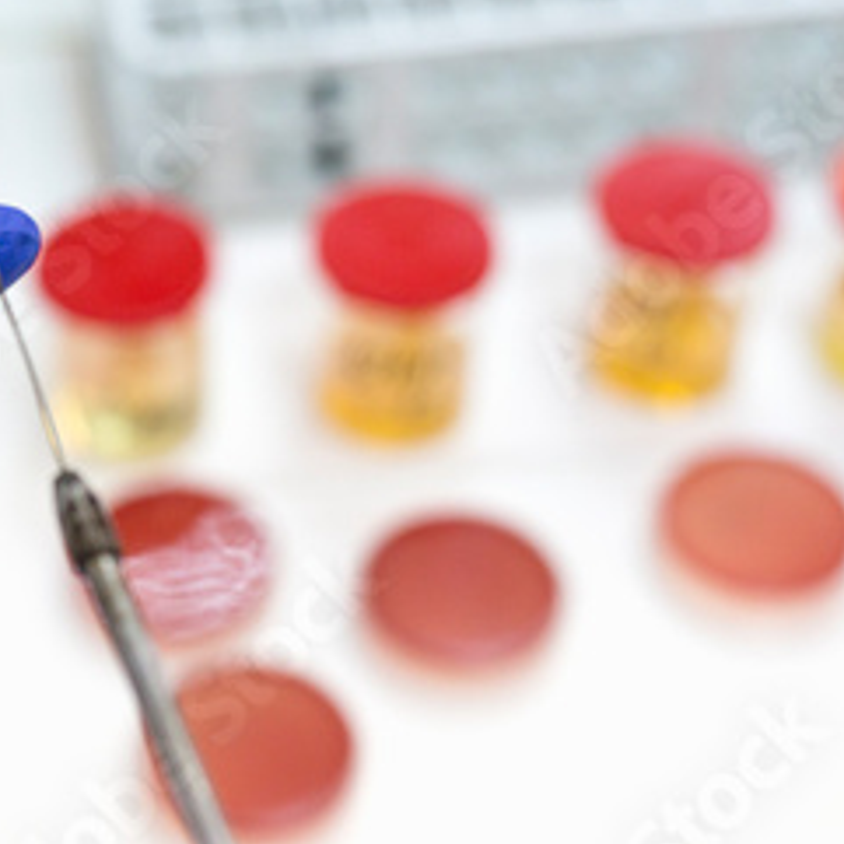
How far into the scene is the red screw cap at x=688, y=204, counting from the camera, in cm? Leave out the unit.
101.5

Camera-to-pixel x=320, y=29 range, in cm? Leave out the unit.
109.3

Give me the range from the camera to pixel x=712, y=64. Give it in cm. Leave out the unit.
110.1

